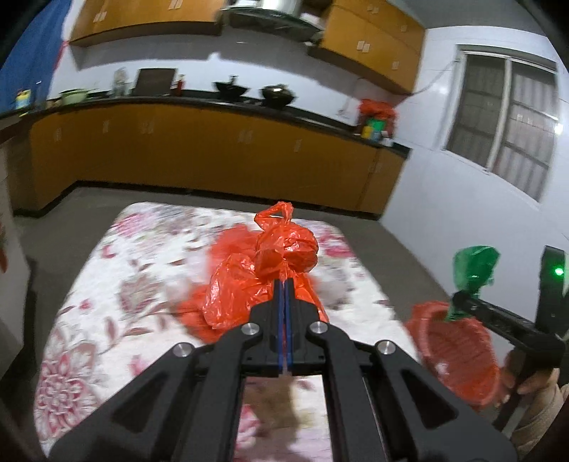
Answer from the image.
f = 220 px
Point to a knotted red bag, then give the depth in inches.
[284, 248], 5.1 inches
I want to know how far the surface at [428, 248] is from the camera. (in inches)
Estimated at 61.9 inches.
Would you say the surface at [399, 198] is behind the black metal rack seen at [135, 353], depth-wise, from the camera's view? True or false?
This photo doesn't show any black metal rack.
